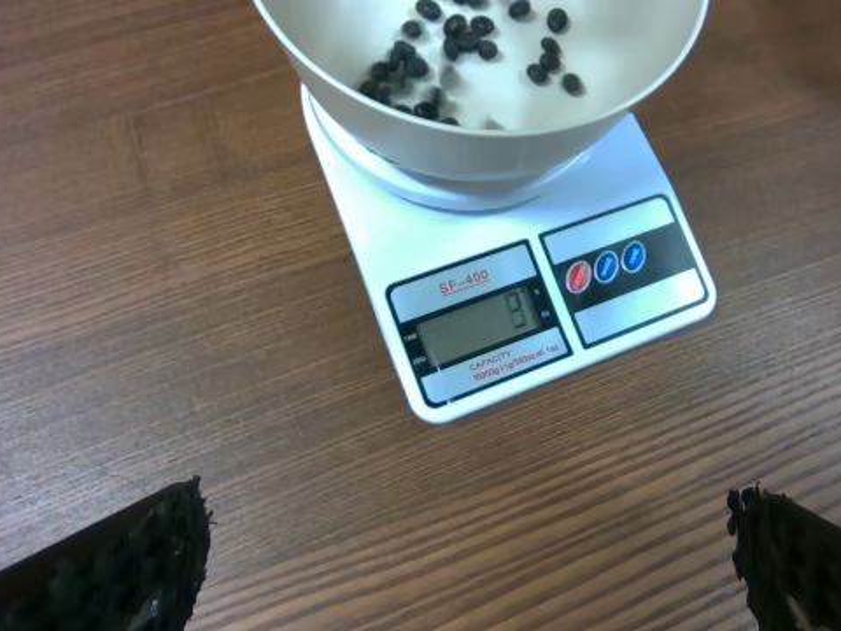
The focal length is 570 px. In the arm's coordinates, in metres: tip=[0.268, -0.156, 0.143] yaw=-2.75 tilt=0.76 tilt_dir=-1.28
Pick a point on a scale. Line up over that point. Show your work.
Scale: pixel (521, 290)
Going straight down, the gripper lands at: (447, 504)
Offset right in the picture ~ 0.029 m
Offset up in the picture ~ 0.091 m
Picture right, in the arm's axes = (cos(yaw), sin(yaw)) = (cos(-2.75), sin(-2.75)) = (-0.924, -0.382)
Picture up, in the arm's axes = (-sin(yaw), cos(yaw)) = (0.382, -0.924)
Move = offset right * picture right + offset up * picture up = 0.029 * (-0.924, -0.382) + 0.091 * (0.382, -0.924) = (0.008, -0.095) m
Target = tip + move = (0.268, -0.156) + (0.008, -0.095) = (0.276, -0.251) m
Length of the move = sqrt(0.008**2 + (-0.095)**2) = 0.095 m
Lined up before the move (within 0.02 m)? 0.095 >= 0.02, so no
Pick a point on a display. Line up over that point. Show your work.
Display: pixel (496, 318)
Going straight down, the gripper lands at: (447, 504)
Offset right in the picture ~ 0.018 m
Offset up in the picture ~ 0.078 m
Picture right, in the arm's axes = (cos(yaw), sin(yaw)) = (cos(-2.75), sin(-2.75)) = (-0.924, -0.382)
Picture up, in the arm's axes = (-sin(yaw), cos(yaw)) = (0.382, -0.924)
Move = offset right * picture right + offset up * picture up = 0.018 * (-0.924, -0.382) + 0.078 * (0.382, -0.924) = (0.013, -0.079) m
Target = tip + move = (0.268, -0.156) + (0.013, -0.079) = (0.281, -0.235) m
Length of the move = sqrt(0.013**2 + (-0.079)**2) = 0.080 m
Lined up before the move (within 0.02 m)? 0.080 >= 0.02, so no
